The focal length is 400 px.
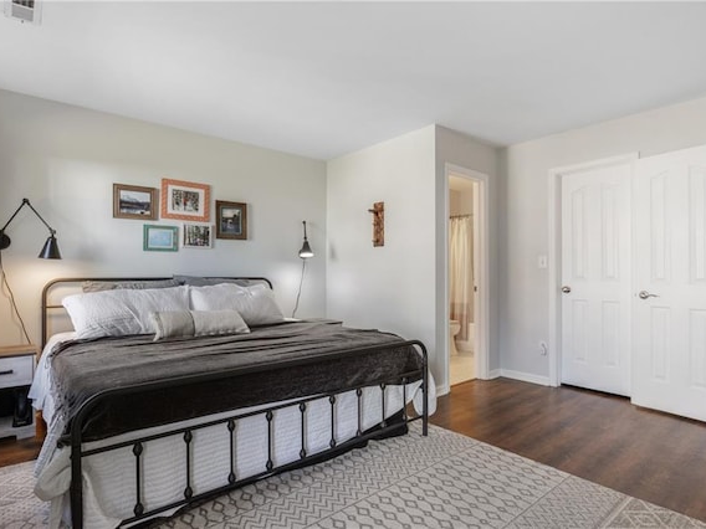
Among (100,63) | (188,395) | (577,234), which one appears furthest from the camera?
(577,234)

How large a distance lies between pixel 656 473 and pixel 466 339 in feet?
12.1

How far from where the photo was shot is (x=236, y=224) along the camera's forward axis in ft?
13.6

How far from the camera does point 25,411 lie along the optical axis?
105 inches

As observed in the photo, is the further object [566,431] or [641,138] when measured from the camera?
[641,138]

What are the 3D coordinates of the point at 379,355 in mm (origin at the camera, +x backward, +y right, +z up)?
(-2482, 161, -561)

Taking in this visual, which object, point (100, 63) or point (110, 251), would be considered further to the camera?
point (110, 251)

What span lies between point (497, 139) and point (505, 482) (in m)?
3.25

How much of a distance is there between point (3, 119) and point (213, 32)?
1.94 meters

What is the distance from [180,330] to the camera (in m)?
2.65

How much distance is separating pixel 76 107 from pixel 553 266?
14.8 feet

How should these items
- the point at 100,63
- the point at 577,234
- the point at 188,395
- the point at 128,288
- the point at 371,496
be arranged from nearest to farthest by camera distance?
the point at 188,395, the point at 371,496, the point at 100,63, the point at 128,288, the point at 577,234

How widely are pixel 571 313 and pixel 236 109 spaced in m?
3.65

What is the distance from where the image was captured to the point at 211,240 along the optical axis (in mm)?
3977

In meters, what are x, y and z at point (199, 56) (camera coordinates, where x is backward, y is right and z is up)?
(-2.50, -0.96, 1.30)

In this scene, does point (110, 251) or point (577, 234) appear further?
point (577, 234)

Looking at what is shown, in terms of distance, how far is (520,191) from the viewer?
14.2 ft

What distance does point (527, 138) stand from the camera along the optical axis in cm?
417

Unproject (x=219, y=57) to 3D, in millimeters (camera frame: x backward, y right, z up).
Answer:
(-2524, -845, 1305)

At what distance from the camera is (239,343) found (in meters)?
2.43

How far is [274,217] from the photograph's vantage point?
4.45 m

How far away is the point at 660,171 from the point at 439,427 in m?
2.72

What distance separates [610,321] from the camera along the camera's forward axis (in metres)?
3.77
